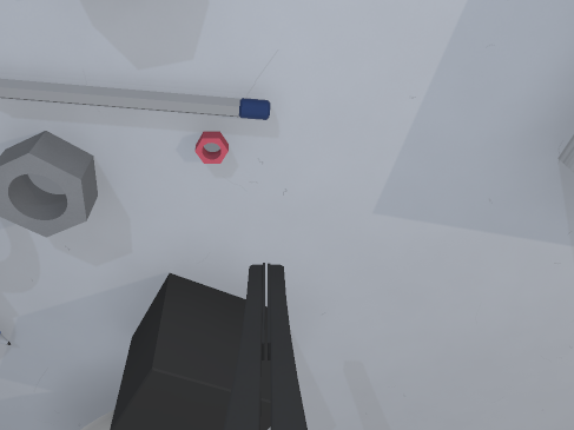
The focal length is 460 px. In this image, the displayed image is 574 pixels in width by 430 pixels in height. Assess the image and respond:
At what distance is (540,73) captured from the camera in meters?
0.20

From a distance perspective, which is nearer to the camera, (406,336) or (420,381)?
(406,336)

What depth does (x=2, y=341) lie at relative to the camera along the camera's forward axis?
0.27 meters

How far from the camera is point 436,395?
1.129ft

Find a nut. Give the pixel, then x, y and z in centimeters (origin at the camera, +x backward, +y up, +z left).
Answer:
(211, 156), at (-20.7, 2.7, 3.4)

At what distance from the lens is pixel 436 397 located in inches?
13.62

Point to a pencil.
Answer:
[118, 98]

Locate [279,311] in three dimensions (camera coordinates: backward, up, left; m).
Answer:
(-0.126, -0.026, 0.002)

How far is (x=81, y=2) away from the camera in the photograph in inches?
6.61

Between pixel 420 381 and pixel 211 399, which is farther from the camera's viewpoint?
pixel 420 381

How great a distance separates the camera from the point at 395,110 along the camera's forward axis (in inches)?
8.08

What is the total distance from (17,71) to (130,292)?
13.1cm

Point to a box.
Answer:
(184, 369)

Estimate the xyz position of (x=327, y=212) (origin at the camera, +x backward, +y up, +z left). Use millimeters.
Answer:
(-237, 1, -20)

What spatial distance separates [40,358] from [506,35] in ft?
1.02

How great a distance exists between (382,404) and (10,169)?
0.954 feet

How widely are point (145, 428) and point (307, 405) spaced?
14.2 cm

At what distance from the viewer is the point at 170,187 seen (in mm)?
220

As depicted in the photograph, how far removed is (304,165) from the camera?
0.22m
